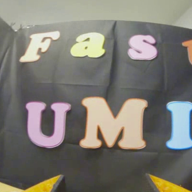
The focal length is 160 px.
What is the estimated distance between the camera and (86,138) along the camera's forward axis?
838mm

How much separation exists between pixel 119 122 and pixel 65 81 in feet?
1.433

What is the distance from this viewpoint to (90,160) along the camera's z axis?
80.1 cm

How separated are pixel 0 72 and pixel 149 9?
2259 millimetres

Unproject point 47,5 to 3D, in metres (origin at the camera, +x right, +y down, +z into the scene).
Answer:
(-0.754, -1.598, 1.951)

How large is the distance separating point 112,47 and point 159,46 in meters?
0.317

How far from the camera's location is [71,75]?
0.985m

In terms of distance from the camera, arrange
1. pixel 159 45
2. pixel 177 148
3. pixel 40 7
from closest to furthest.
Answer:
pixel 177 148, pixel 159 45, pixel 40 7

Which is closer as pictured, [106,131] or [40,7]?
[106,131]

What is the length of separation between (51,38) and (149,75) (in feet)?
2.618

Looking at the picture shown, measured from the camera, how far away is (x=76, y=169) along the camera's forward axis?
0.797 metres

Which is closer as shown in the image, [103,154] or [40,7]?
[103,154]

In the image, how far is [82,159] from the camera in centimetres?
81.0

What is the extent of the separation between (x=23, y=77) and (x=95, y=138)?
0.705 m

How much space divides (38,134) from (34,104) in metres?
0.219

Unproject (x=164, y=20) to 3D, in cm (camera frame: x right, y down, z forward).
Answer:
(109.0, -151.2, 220.9)

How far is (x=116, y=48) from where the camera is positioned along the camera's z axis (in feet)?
3.278

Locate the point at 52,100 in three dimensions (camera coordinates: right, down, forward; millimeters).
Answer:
(-267, 26, 951)

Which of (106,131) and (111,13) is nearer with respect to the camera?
(106,131)

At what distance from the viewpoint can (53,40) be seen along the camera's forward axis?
3.678 ft

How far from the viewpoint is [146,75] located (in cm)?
90.2

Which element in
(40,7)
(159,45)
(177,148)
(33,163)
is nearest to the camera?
(177,148)

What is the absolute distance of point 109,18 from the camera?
228.6cm
